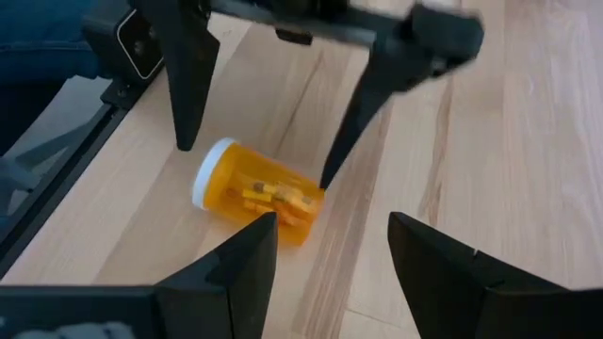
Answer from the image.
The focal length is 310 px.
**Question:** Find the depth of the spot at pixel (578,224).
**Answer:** It's roughly 22.0 cm from the lens.

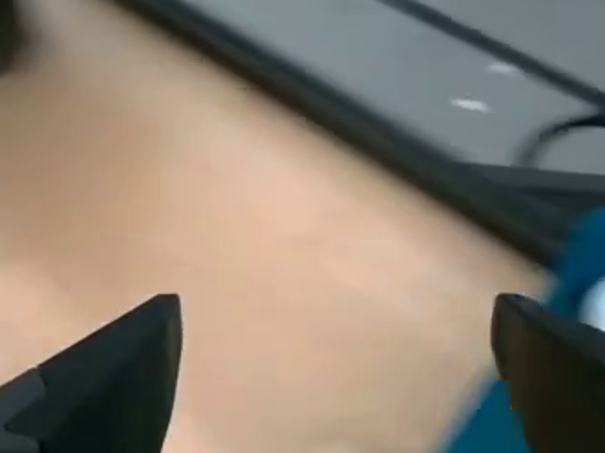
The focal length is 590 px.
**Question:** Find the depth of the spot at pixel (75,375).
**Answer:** It's roughly 7.2 cm from the lens.

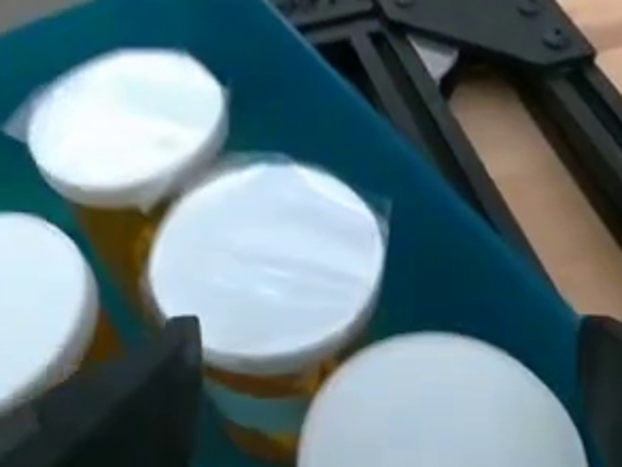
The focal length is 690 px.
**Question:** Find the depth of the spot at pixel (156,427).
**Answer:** It's roughly 8.6 cm from the lens.

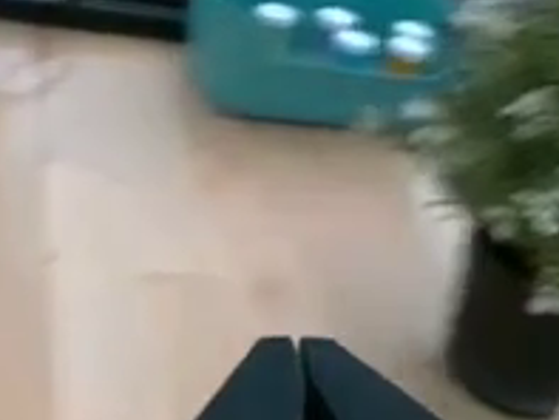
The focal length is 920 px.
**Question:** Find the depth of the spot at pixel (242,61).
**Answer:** It's roughly 61.4 cm from the lens.

